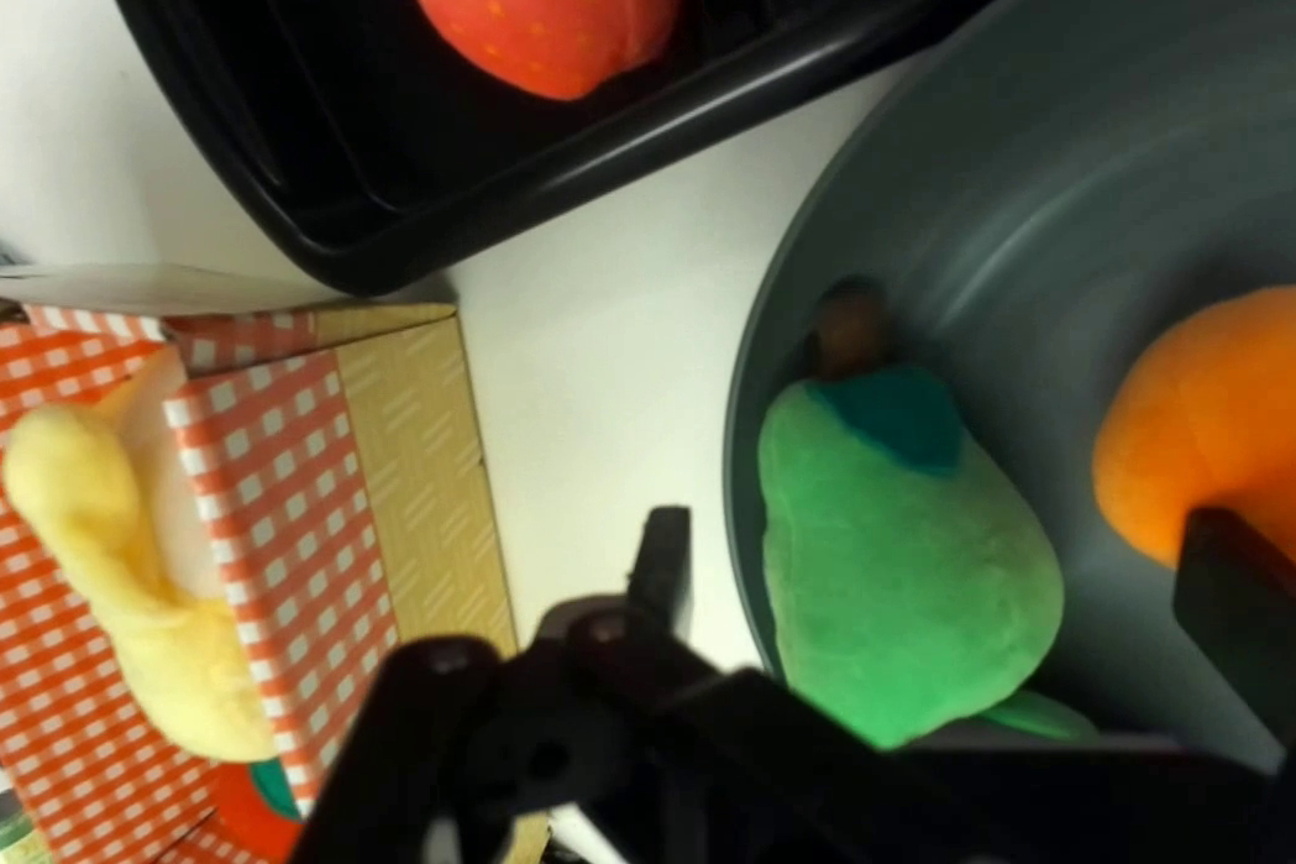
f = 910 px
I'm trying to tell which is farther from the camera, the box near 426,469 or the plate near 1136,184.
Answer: The box.
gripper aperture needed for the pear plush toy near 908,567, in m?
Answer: 0.050 meters wide.
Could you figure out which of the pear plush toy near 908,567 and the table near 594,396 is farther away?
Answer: Looks like the table.
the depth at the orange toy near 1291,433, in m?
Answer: Maybe 0.138 meters.
